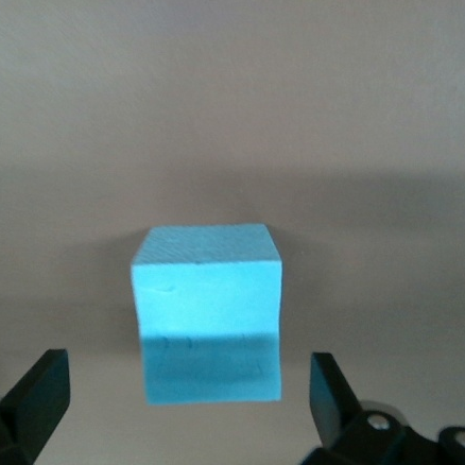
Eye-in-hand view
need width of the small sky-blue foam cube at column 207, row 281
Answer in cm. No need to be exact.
6
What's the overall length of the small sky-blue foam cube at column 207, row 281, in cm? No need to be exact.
8
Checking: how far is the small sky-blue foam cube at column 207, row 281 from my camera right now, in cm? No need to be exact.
16
